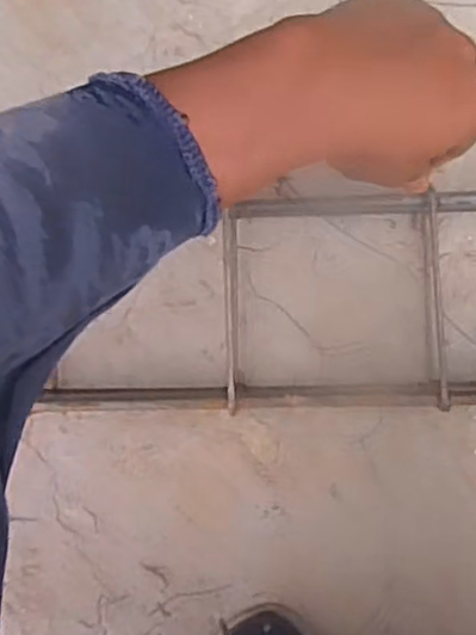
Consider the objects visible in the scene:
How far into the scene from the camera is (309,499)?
0.558 meters

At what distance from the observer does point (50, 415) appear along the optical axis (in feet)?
1.892

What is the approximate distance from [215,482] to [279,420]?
66 millimetres

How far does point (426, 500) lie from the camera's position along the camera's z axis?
0.546m

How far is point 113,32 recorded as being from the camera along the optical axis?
560mm

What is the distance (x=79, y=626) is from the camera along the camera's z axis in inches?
22.86

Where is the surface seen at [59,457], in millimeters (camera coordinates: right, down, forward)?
(-129, 102, 579)

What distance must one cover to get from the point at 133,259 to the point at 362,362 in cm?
28.5

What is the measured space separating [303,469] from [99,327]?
0.182 meters

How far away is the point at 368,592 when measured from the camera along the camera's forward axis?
0.555 meters

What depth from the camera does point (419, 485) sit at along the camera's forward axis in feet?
1.795

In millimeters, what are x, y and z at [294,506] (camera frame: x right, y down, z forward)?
(43, 137, 560)

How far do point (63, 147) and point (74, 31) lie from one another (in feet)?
1.055

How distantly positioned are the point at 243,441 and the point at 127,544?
116mm

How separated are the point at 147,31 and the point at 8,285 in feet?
1.127

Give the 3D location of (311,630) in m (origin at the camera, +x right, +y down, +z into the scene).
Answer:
(0.055, 0.226, 0.560)

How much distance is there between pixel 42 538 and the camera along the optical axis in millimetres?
583

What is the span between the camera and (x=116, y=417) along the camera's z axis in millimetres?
575
